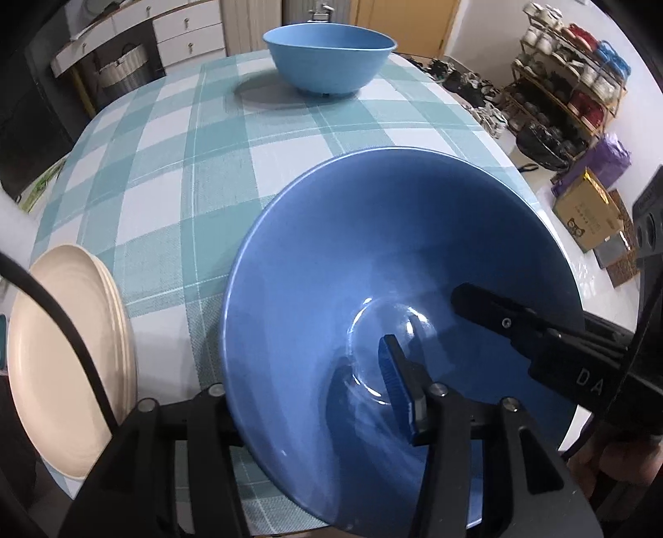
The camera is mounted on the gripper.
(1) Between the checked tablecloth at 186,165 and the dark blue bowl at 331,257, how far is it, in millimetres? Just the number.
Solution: 204
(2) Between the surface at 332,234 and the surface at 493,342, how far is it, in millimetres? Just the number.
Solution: 125
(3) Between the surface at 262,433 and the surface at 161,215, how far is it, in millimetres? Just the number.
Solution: 209
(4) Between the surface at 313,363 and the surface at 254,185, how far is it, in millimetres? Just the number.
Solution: 163
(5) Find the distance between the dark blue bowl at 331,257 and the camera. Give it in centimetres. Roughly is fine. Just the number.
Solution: 13
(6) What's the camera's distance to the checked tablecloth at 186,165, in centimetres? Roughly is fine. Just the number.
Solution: 22
